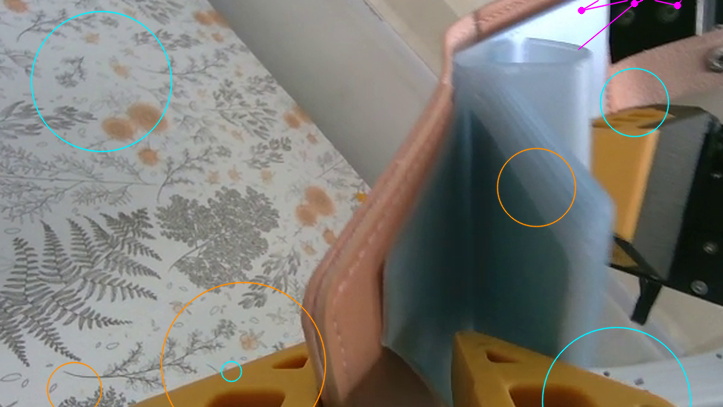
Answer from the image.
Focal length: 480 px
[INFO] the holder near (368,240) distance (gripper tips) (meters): 0.03
